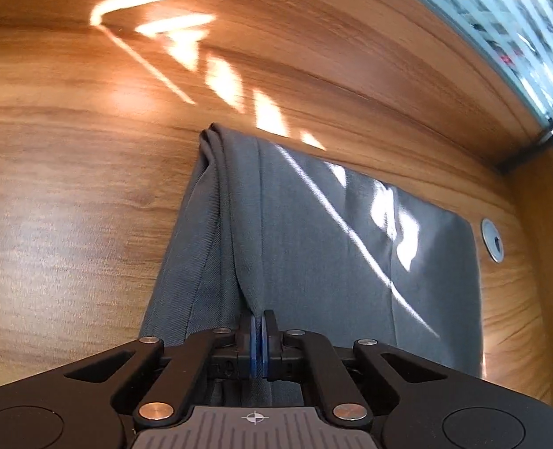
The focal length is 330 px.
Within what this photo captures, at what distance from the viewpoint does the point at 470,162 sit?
0.407 m

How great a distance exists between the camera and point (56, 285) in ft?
0.424

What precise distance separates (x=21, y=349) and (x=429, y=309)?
258mm

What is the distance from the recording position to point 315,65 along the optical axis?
29.0cm

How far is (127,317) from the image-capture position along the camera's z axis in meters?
0.141

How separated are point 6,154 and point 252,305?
16.3 centimetres

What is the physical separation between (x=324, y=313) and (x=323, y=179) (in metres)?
0.090

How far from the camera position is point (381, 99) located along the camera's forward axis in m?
0.332

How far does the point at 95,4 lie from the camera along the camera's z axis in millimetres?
195

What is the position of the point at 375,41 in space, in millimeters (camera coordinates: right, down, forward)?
(94, -170, 266)

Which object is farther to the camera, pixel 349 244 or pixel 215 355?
pixel 349 244

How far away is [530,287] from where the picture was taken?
14.96 inches

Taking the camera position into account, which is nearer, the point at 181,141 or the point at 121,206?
the point at 121,206

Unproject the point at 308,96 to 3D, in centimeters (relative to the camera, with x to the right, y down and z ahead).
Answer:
(3.0, -11.5, 28.4)

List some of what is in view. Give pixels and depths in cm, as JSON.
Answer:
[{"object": "counter", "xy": [38, 195], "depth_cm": 14.1}, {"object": "grey trousers", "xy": [303, 239], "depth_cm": 19.2}]

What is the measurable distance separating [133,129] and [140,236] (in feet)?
0.236

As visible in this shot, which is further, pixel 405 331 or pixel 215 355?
pixel 405 331

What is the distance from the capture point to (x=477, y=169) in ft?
1.352
